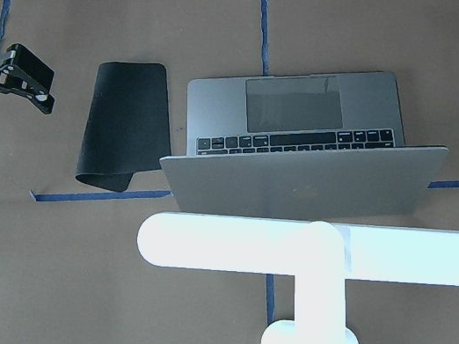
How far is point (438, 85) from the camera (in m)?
0.916
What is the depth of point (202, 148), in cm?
84.6
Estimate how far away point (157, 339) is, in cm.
75.1
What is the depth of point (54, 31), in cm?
92.3
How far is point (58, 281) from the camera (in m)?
0.777
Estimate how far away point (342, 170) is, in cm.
66.7
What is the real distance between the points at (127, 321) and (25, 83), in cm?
32.3
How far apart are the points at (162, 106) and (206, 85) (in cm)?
7.0
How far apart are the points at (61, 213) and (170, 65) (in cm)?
25.8
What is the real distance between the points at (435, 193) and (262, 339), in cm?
30.0
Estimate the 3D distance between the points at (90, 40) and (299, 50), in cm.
31.8
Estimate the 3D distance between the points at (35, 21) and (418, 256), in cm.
72.4
